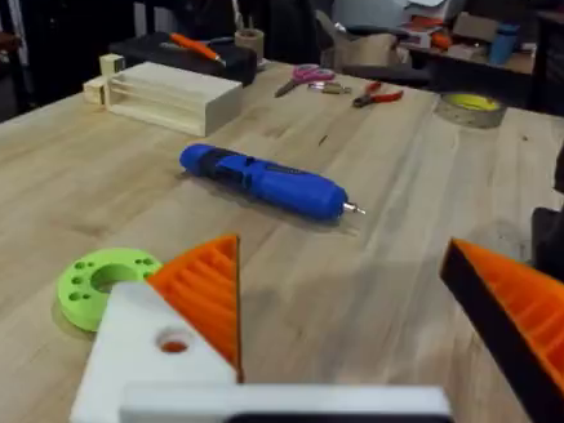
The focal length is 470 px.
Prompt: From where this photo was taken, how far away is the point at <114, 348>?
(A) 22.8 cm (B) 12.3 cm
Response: B

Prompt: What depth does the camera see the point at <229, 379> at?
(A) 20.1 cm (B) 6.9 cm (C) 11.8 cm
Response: C

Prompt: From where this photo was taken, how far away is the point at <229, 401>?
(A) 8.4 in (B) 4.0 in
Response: B

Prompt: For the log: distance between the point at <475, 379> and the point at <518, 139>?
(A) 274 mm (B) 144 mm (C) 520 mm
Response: C

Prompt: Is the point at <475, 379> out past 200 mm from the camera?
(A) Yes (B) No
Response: A

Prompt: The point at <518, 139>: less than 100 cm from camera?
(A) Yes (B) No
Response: A

